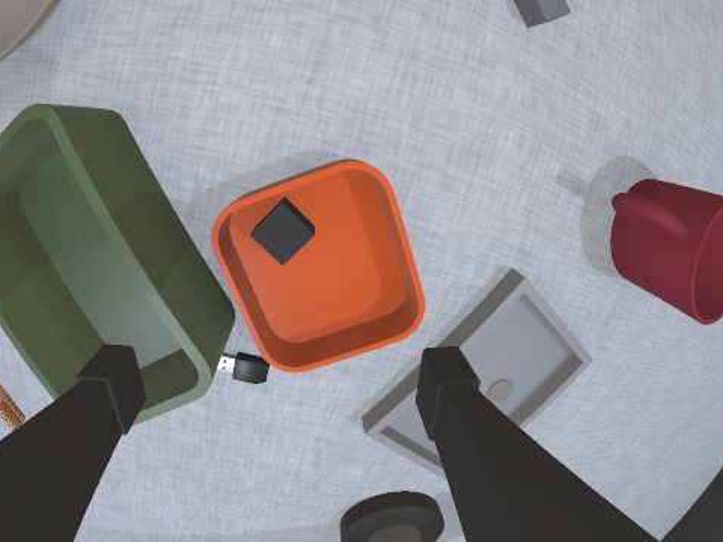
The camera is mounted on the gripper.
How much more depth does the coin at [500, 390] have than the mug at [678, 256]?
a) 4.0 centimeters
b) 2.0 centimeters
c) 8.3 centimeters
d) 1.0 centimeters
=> c)
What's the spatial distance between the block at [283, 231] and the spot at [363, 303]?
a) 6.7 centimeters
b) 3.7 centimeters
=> a)
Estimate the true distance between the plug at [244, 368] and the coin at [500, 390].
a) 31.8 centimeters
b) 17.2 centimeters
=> b)
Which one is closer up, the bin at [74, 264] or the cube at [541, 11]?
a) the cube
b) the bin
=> a)
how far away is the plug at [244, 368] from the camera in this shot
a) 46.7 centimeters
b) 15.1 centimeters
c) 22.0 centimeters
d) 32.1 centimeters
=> c)
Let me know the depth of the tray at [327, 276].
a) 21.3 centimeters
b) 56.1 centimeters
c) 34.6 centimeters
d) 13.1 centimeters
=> a)
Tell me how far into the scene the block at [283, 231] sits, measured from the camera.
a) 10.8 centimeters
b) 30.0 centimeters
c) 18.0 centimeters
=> c)
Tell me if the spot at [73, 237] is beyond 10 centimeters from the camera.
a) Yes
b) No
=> a)
